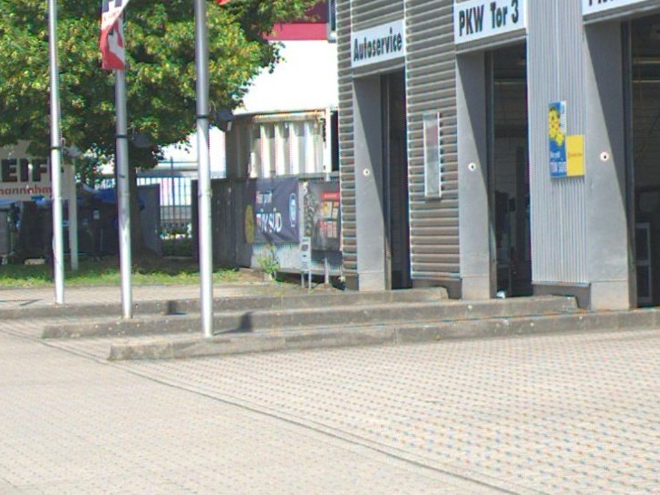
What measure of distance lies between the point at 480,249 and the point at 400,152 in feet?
16.2

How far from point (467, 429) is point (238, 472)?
221 centimetres

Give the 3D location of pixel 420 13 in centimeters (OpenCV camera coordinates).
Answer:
(118, -306, 4084)

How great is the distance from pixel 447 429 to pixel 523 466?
2.24m

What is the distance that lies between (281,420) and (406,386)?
258 cm

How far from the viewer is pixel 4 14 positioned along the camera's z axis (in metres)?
49.2

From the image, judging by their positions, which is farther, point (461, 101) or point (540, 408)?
point (461, 101)

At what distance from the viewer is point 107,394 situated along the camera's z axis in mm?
22728

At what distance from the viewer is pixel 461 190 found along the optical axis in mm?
38862

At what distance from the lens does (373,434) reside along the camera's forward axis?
726 inches

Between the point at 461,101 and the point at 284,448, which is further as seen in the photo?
the point at 461,101

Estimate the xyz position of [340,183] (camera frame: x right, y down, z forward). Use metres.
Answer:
(0.16, -0.96, 46.90)

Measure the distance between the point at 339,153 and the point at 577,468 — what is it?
3284 centimetres

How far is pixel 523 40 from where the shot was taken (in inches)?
1415

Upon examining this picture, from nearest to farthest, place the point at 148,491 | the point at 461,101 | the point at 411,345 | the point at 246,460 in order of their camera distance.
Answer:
the point at 148,491 → the point at 246,460 → the point at 411,345 → the point at 461,101

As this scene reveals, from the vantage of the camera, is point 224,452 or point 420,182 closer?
point 224,452

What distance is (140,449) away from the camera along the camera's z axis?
1809 cm

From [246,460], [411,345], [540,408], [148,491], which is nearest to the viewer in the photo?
[148,491]

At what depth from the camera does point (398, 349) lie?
87.5 ft

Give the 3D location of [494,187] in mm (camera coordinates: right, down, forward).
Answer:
(1987, -725, 37485)

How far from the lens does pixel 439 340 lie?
2776 centimetres

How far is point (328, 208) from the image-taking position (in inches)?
1867

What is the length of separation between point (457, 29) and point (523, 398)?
737 inches
